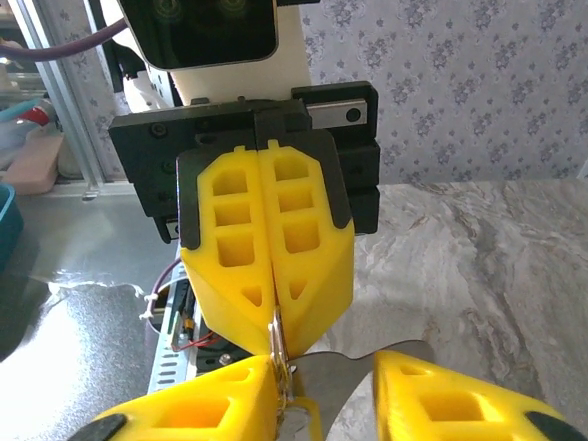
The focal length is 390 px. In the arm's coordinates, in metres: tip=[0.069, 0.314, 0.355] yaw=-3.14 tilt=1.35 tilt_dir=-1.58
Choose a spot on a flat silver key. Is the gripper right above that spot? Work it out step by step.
Flat silver key: at (335, 369)
Spot straight below the gripper: (322, 412)
Error right in the image ≈ 0.004 m
Error up in the image ≈ 0.013 m
Image right, in the arm's axes = (cos(yaw), sin(yaw)) = (cos(-3.14), sin(-3.14)) = (-1.000, -0.002)
Image up, in the arm's axes = (-sin(yaw), cos(yaw)) = (0.002, -1.000)
Move = error right · image right + error up · image up = 0.004 · (-1.000, -0.002) + 0.013 · (0.002, -1.000) = (-0.004, -0.013) m
Target = tip + move = (0.069, 0.314) + (-0.004, -0.013) = (0.065, 0.301) m
Distance to move = √((-0.004)² + (-0.013)²) = 0.014 m
Lined up (within 0.02 m)? 0.014 < 0.02, so yes
